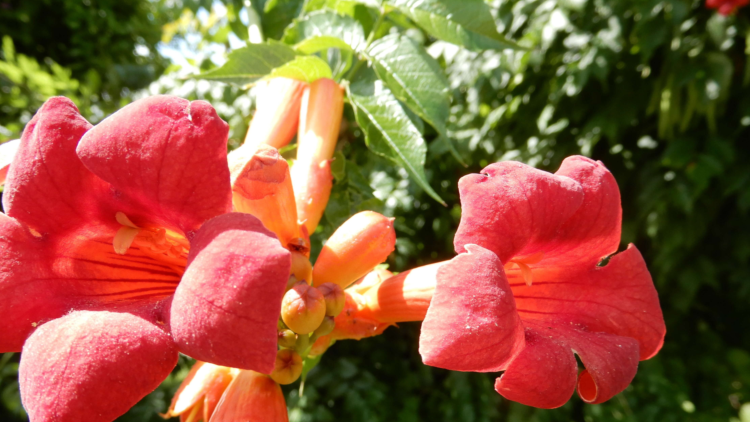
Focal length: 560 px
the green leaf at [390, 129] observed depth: 7.0 in
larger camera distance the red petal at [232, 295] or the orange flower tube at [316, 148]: the orange flower tube
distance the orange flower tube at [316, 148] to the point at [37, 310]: 3.8 in
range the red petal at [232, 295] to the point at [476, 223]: 2.3 in
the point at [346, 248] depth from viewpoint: 6.2 in
